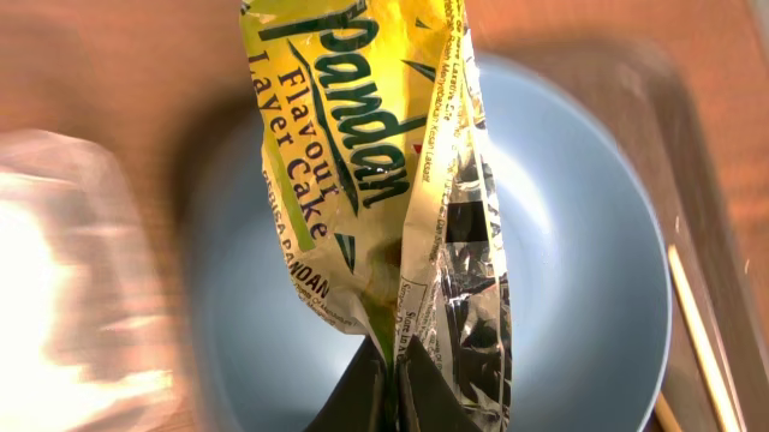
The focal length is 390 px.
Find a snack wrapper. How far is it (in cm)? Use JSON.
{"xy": [377, 169], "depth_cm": 8.6}
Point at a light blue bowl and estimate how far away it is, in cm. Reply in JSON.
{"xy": [583, 241], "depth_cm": 20.4}
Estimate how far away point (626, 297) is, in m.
0.19
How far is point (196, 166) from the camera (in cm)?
19.9
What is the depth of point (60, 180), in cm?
18.4
